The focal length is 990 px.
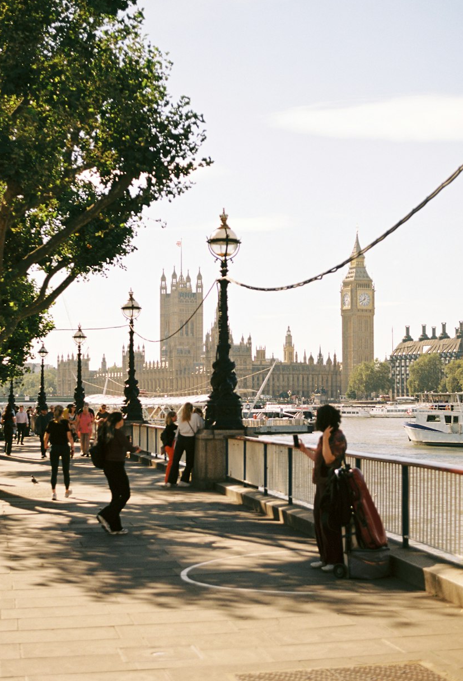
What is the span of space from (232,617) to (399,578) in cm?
191

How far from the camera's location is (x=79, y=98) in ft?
52.7

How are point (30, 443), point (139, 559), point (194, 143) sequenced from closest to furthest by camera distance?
point (139, 559), point (194, 143), point (30, 443)

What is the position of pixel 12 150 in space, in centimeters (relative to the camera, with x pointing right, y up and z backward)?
(-333, 289, -1507)

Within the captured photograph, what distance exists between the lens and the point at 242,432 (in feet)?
54.0

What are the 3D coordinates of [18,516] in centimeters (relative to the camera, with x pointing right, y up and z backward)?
(-285, -236, -1322)

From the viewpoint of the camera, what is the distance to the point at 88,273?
22196mm

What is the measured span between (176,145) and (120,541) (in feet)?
29.4

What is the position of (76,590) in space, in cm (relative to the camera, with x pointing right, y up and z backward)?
(-123, -199, -785)

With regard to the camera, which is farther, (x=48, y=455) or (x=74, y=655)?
(x=48, y=455)

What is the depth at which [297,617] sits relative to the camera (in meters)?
6.73

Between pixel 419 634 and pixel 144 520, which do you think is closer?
pixel 419 634

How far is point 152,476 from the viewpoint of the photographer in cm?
2070

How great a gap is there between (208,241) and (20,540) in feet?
22.0

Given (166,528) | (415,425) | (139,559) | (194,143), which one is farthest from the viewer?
(415,425)

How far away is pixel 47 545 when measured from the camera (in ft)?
34.2

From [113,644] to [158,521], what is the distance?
6347 mm

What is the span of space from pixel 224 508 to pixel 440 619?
289 inches

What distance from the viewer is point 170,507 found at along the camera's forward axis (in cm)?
1402

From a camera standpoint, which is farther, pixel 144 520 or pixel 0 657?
pixel 144 520

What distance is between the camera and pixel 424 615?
668 cm

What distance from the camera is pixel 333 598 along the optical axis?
736 centimetres

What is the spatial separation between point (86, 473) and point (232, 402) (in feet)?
23.6
